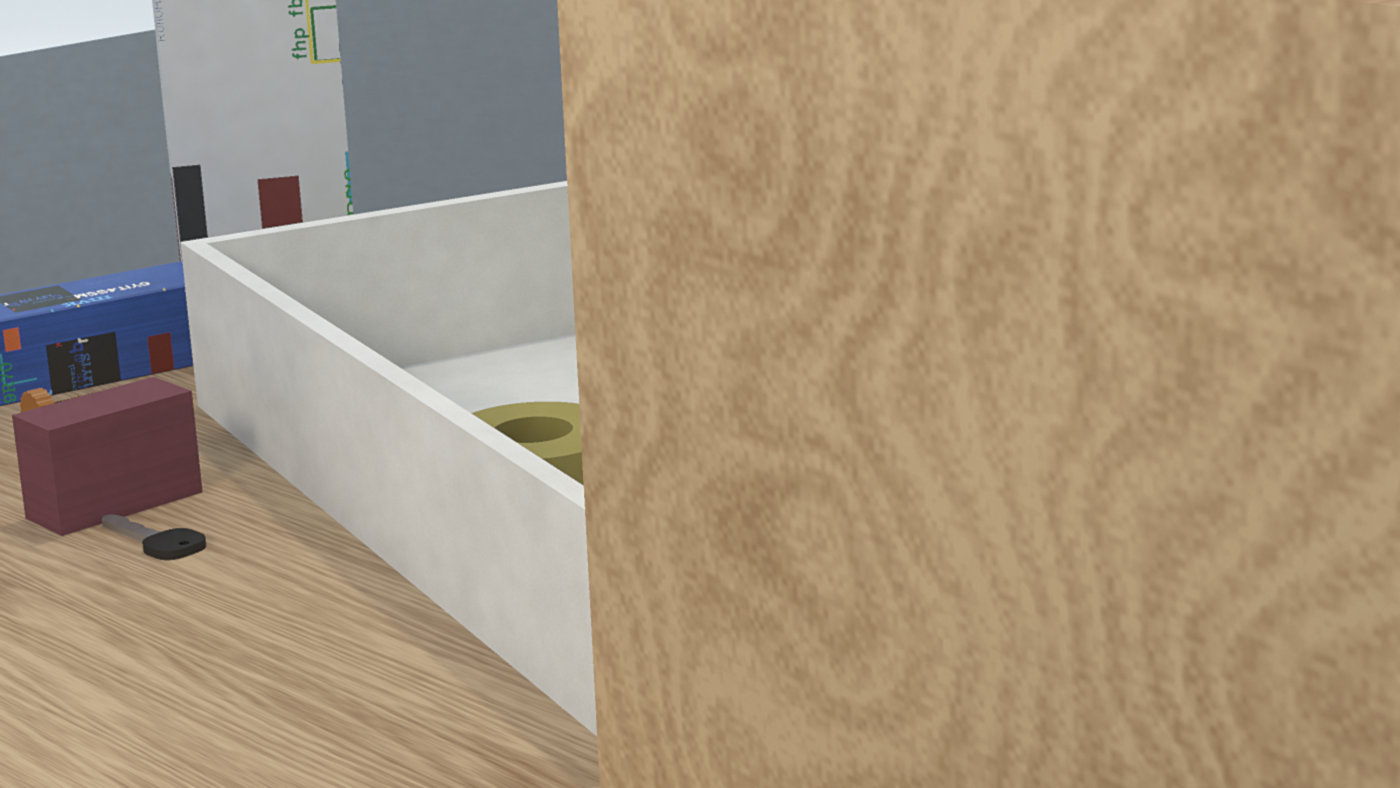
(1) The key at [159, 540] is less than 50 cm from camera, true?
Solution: no
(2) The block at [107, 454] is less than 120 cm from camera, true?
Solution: yes
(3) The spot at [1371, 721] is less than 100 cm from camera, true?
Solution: yes
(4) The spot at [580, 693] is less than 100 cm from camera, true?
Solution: yes
